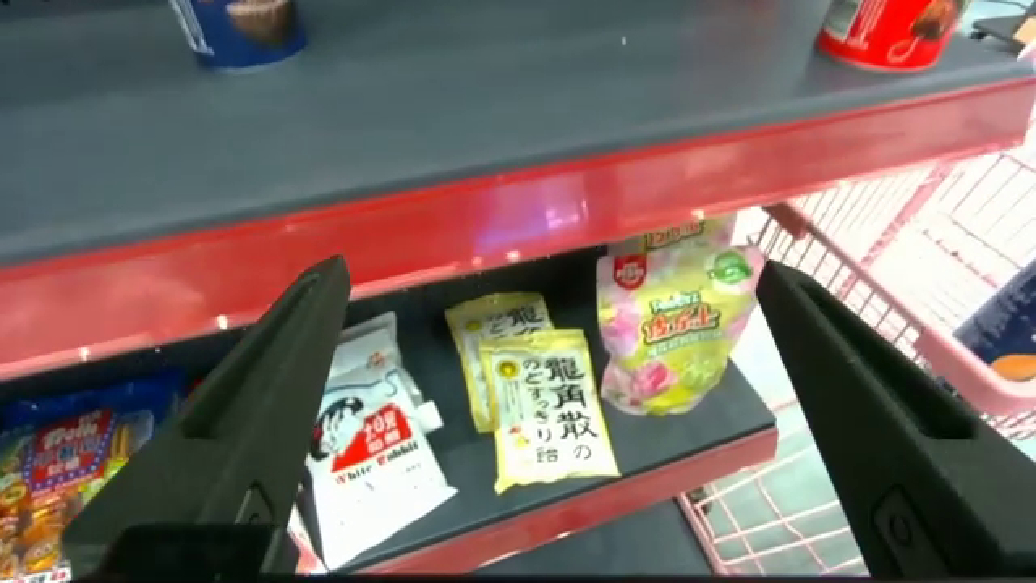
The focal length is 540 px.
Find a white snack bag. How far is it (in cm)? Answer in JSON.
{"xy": [379, 480], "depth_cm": 53.6}
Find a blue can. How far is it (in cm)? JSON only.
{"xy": [246, 34], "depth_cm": 29.8}
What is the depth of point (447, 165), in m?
0.234
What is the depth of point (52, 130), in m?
0.273
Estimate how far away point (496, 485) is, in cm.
56.0
